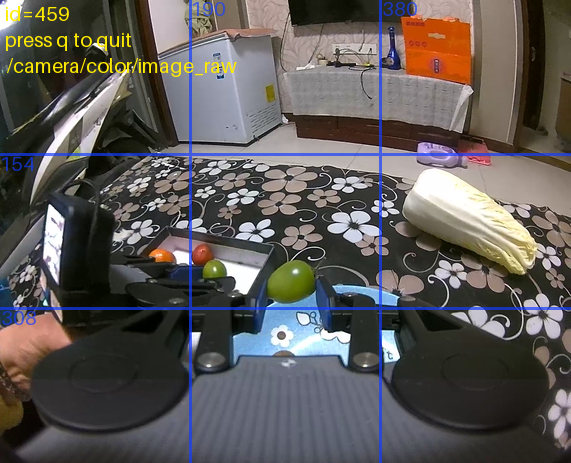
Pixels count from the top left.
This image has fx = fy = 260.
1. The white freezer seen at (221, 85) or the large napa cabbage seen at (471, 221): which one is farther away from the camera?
the white freezer
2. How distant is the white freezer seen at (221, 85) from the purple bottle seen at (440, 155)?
around 1.51 m
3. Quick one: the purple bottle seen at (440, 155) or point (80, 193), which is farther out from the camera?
the purple bottle seen at (440, 155)
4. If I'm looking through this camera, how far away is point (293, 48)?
around 1.86 m
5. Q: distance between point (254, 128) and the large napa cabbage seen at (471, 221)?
around 1.87 m
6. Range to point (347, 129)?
around 1.70 m
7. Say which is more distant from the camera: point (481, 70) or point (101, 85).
point (481, 70)
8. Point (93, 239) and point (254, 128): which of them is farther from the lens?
point (254, 128)
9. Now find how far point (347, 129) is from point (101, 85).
around 1.51 m
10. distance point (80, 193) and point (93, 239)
around 1.14 m
